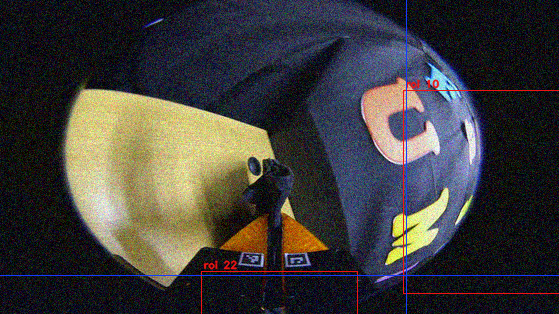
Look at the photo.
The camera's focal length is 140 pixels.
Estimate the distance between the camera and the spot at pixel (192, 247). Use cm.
13.6 cm

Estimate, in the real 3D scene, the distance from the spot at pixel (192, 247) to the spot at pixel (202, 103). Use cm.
56.9 cm

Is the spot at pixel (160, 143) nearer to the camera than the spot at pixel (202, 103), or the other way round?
the spot at pixel (160, 143)

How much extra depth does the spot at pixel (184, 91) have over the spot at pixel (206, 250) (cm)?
34.6 cm

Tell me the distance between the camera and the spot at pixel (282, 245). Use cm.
8.3 cm

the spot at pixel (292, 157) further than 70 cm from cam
nope

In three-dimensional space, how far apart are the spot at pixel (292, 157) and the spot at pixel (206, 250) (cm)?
39.5 cm

